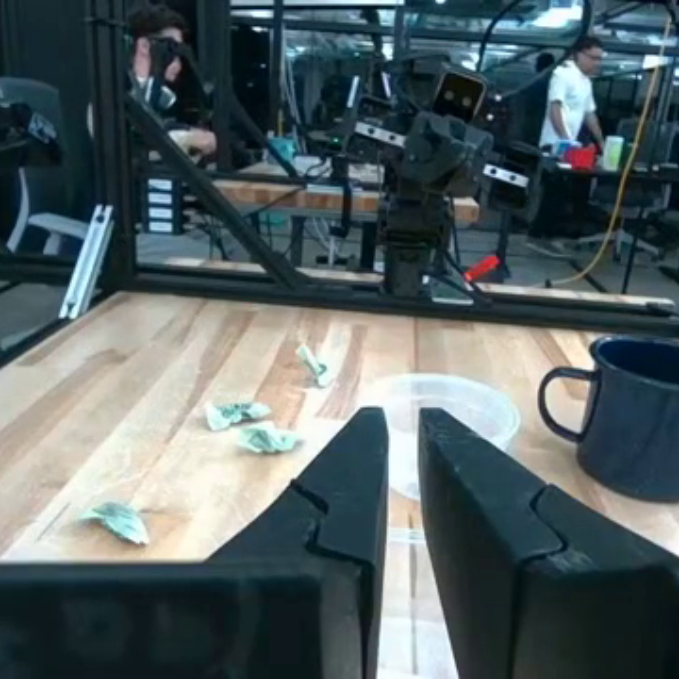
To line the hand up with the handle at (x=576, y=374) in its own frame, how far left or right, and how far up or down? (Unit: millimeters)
The gripper should go 150 mm to the right and 127 mm down.

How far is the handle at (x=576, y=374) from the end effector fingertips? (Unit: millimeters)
Around 374 mm, I'd say.

